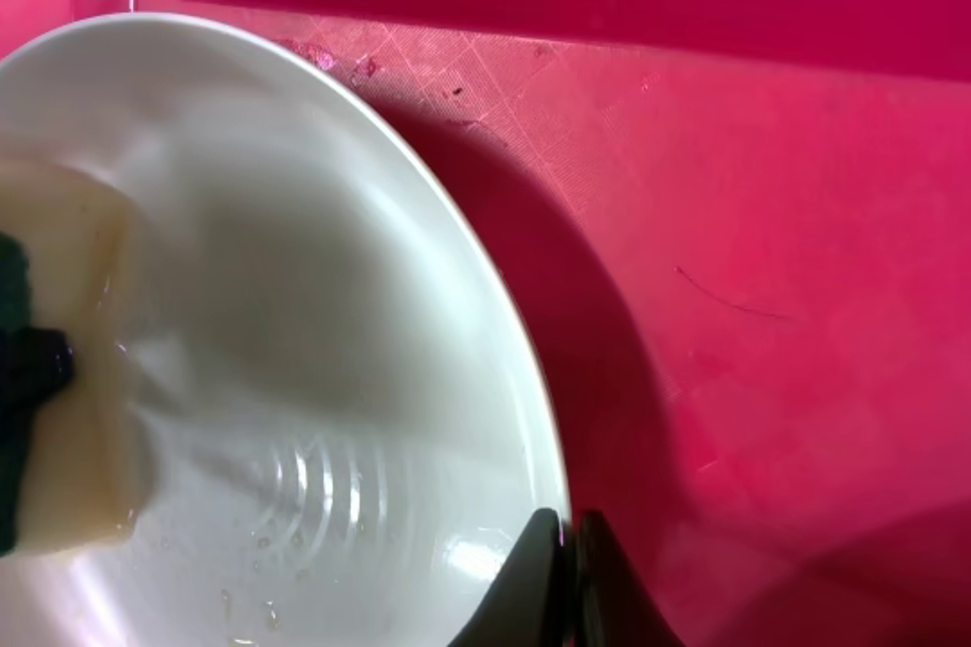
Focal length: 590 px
[INFO] planar fingertip move to the white plate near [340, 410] (millimetres): 49 left, then 2 up
[INFO] forward distance from the jaw tips along the gripper's pointing direction to the white plate (millimetres): 33
